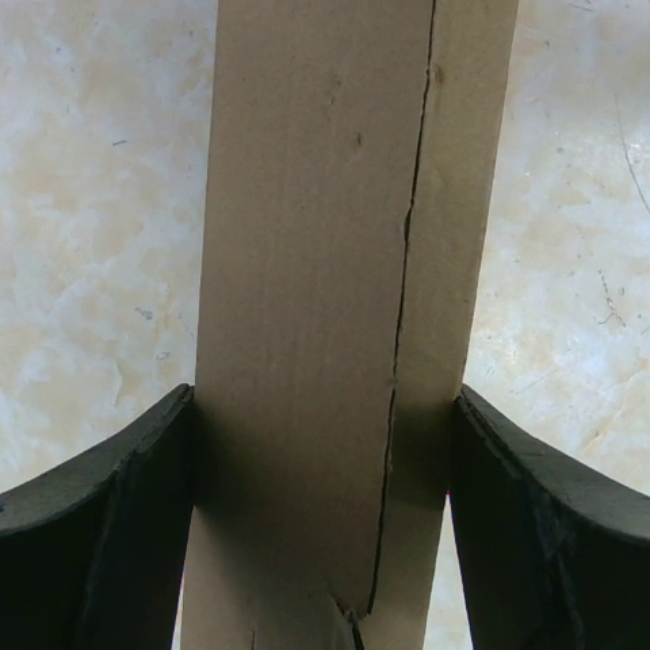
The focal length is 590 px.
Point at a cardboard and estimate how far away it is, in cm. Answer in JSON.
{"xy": [355, 138], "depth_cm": 10.0}
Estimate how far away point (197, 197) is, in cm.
30.8
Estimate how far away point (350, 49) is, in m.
0.098
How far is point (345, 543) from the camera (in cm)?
10.1
